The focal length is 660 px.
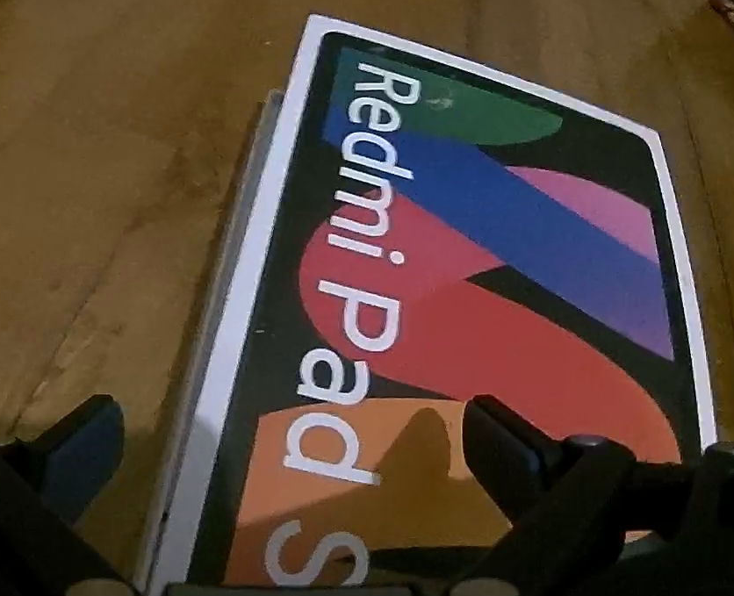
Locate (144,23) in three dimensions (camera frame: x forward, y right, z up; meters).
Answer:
(0.288, -0.107, 0.135)

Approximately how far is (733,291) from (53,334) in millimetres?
455

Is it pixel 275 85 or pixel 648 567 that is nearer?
pixel 648 567

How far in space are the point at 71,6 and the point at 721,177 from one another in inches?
21.88

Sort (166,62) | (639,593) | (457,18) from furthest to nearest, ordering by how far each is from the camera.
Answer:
(457,18) > (166,62) > (639,593)

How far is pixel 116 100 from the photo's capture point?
0.841ft

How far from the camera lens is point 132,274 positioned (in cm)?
22.0

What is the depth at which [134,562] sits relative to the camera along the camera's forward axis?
17.1cm

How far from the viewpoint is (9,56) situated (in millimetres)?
240

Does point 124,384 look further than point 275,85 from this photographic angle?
No

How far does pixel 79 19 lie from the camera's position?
0.269 m

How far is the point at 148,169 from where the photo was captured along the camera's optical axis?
0.246 m

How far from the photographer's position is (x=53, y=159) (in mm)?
227

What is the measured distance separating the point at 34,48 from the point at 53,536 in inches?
9.92

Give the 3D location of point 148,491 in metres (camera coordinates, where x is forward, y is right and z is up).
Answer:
(0.185, -0.065, -0.060)

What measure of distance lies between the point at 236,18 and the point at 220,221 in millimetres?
139

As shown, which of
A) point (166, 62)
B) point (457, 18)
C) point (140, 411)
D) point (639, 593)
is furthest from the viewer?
point (457, 18)

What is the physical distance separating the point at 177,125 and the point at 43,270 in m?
0.094

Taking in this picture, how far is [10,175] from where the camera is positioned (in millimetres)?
214

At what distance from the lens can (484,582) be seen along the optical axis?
0.222 feet

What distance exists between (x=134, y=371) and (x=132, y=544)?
58mm

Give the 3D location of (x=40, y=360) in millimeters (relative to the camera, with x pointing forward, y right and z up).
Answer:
(188, -103, -21)

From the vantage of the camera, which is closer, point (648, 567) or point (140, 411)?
point (648, 567)
